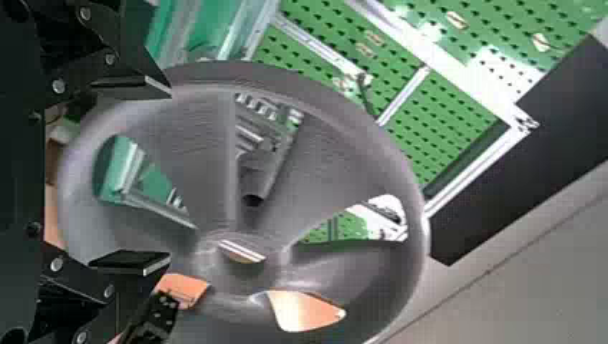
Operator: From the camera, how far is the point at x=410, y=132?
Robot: 1306 mm
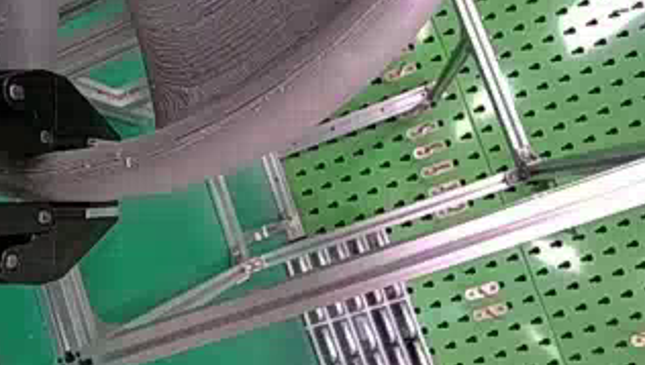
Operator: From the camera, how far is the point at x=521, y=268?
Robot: 1043 mm
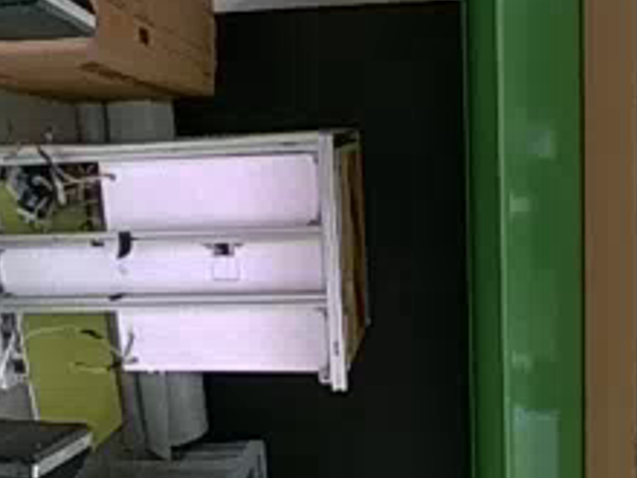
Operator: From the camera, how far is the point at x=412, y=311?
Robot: 1294 mm
